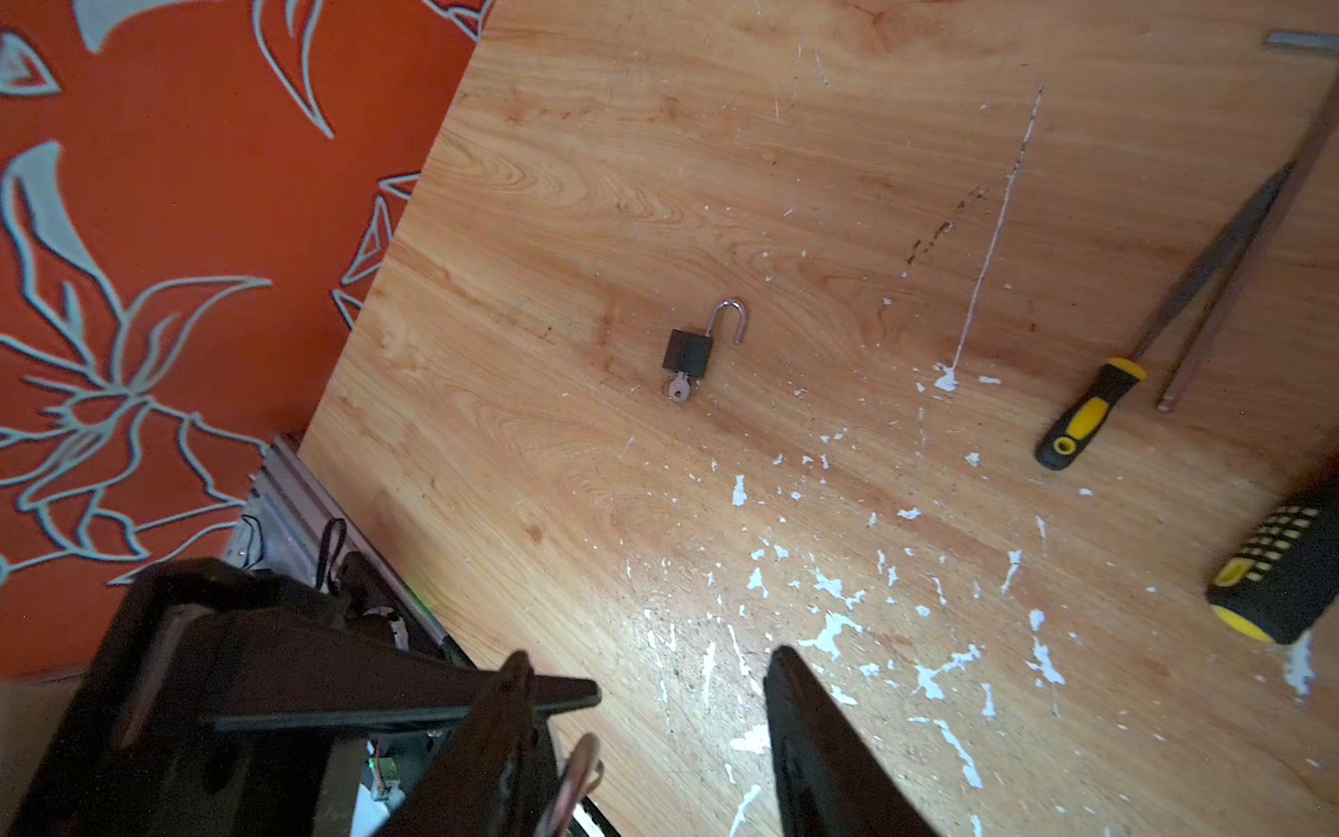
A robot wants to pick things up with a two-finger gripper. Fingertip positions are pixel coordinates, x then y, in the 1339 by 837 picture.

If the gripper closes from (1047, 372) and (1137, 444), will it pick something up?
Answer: Yes

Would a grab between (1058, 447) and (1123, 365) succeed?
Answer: No

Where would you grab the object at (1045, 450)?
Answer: [[1043, 394], [1121, 439]]

